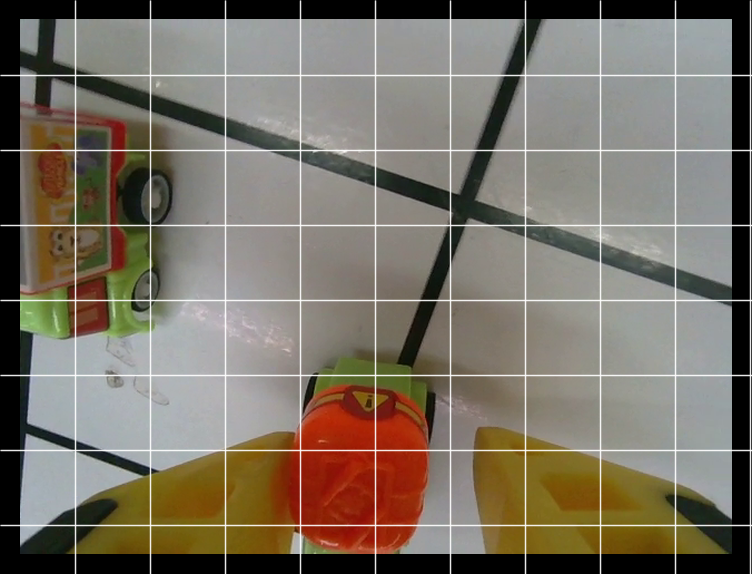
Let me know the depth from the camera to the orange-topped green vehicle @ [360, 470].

7.7 centimeters

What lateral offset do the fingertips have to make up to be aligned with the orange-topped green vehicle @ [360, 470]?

Left: 0.5 centimeters

